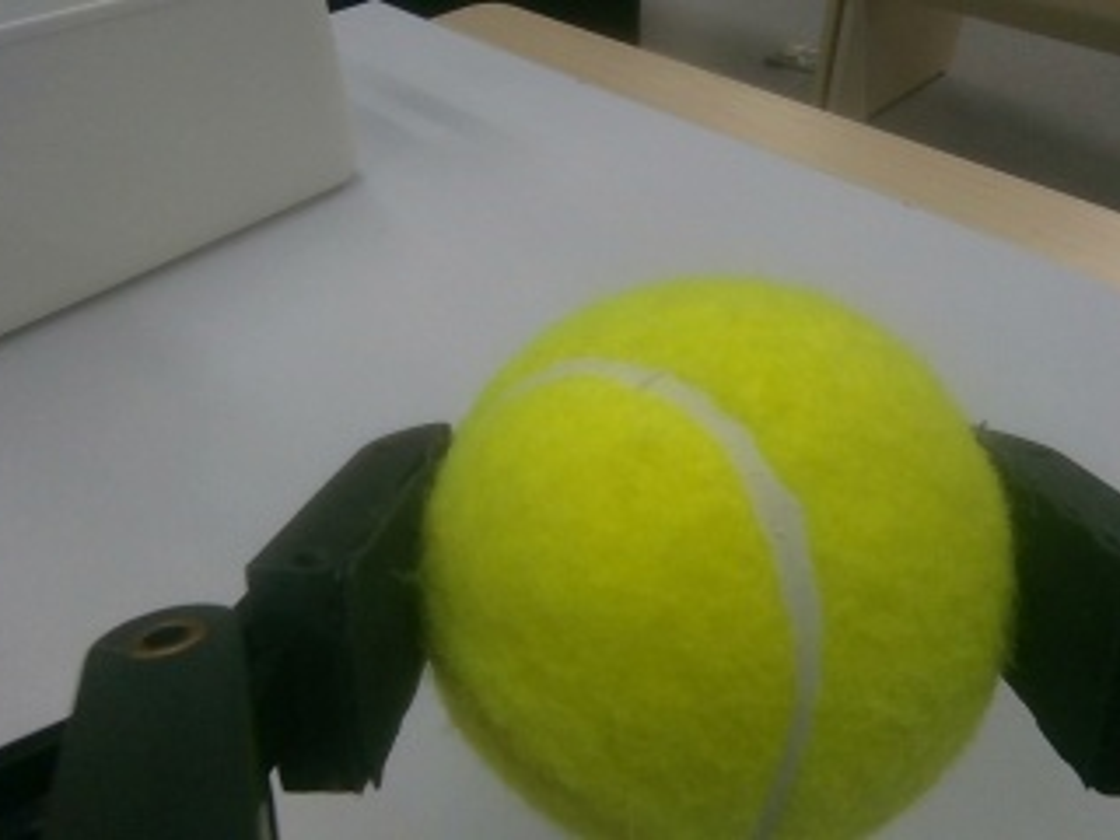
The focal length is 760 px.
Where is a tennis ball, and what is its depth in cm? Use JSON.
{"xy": [719, 575], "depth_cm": 6.6}
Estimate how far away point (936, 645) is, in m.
0.07
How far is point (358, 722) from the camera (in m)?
0.07
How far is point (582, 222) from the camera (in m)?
0.33
